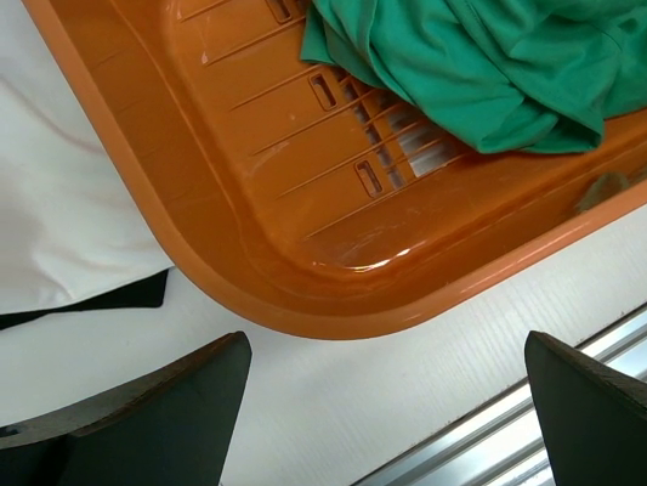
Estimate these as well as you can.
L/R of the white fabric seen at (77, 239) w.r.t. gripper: left
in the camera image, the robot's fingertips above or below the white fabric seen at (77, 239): below
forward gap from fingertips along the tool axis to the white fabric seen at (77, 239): 0.123 metres
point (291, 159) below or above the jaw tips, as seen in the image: above
